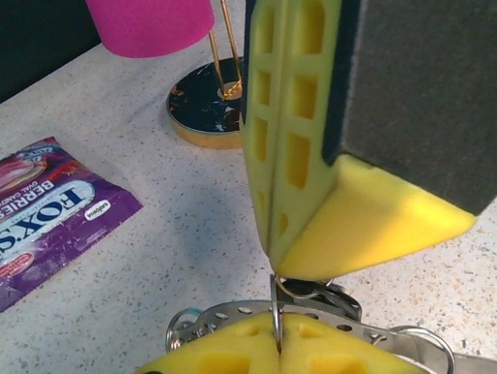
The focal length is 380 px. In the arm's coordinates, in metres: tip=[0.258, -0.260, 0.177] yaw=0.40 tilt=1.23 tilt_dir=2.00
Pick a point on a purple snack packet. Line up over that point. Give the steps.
Purple snack packet: pixel (39, 208)
Where the gripper would land: below the image
Error right in the image ≈ -0.226 m
Error up in the image ≈ 0.174 m
Image right, in the arm's axes = (cos(yaw), sin(yaw)) = (cos(0.40), sin(0.40)) = (0.921, 0.389)
Image up, in the arm's axes = (-sin(yaw), cos(yaw)) = (-0.389, 0.921)
Move = error right · image right + error up · image up = -0.226 · (0.921, 0.389) + 0.174 · (-0.389, 0.921) = (-0.276, 0.072) m
Target = tip + move = (0.258, -0.260) + (-0.276, 0.072) = (-0.018, -0.188) m
Length of the move = √((-0.276)² + 0.072²) = 0.285 m
Lined up to begin with (within 0.02 m)? 0.285 ≥ 0.02, so no
